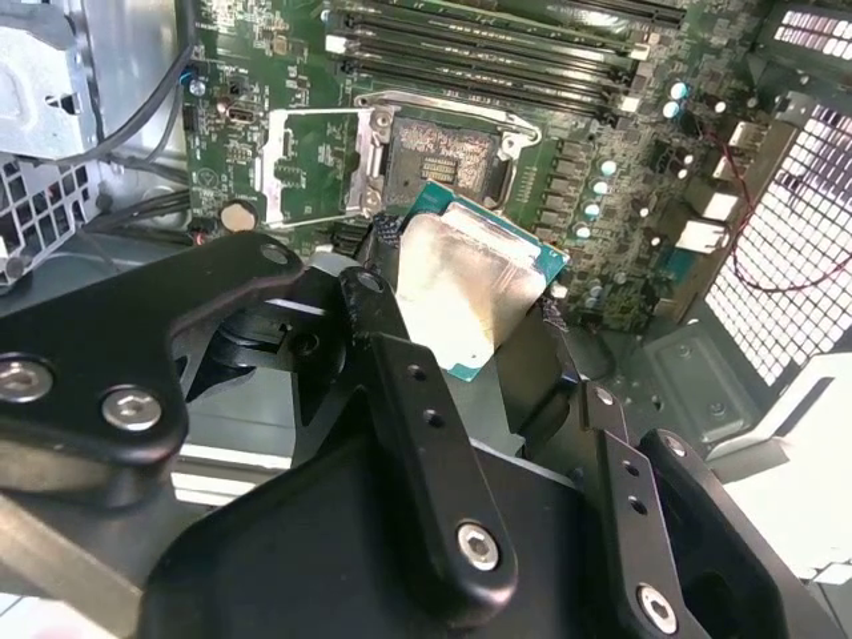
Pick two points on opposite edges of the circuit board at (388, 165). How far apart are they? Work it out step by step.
Physical size ~ 29.1 cm
Edge pixels: (189, 165), (702, 165)
Apparent size = 702 - 189 = 513 px
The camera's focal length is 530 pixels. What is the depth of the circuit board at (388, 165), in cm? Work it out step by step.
Depth = focal length * physical size / apparent size = 530 * 29.1 / 513 = 30.1 cm
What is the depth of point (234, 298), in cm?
8.9
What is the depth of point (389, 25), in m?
0.257
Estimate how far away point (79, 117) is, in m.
0.210
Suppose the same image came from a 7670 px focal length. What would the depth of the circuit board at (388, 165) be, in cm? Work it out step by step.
Depth = focal length * physical size / apparent size = 7670 * 29.1 / 513 = 435.1 cm
